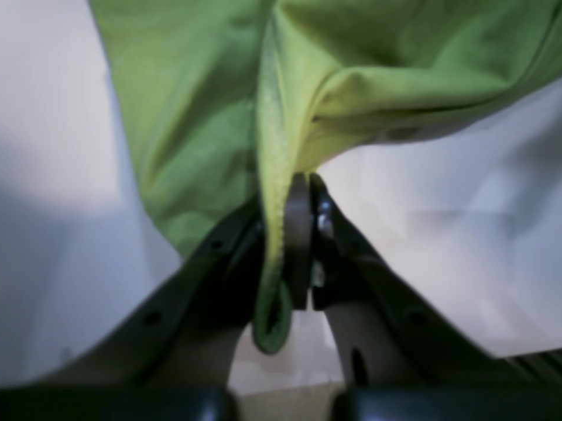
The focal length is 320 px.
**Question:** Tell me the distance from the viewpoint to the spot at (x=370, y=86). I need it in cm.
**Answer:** Estimated at 11.8cm.

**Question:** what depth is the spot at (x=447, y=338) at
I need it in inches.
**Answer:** It's about 2.2in away.

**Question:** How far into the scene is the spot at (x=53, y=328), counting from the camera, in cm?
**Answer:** I'd say 18.4cm.

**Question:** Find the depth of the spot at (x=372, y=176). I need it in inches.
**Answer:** It's roughly 5.6in from the lens.

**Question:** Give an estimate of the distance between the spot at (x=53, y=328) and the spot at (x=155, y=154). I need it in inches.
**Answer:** Straight line: 5.0in.

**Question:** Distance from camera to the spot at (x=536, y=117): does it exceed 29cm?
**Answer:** No

